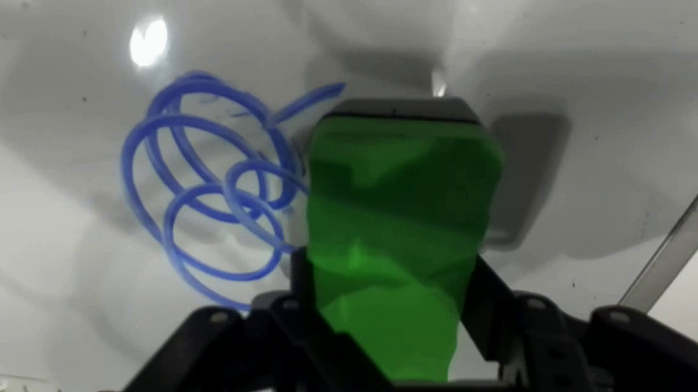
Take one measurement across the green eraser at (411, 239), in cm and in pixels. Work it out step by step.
Actual size ≈ 5.3 cm
Edges: (309, 238), (482, 241)
Size in pixels = √((482 - 309)² + (241 - 238)²) = 173 px
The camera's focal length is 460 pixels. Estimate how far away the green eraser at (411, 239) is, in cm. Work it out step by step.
Distance = focal length · actual size / size in pixels = 460 · 5.3 / 173 = 14.1 cm
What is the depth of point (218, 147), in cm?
15.3
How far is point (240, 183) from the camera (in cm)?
16.0
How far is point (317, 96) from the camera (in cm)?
14.4
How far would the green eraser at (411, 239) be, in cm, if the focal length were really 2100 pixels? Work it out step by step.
Distance = focal length · actual size / size in pixels = 2100 · 5.3 / 173 = 64.3 cm
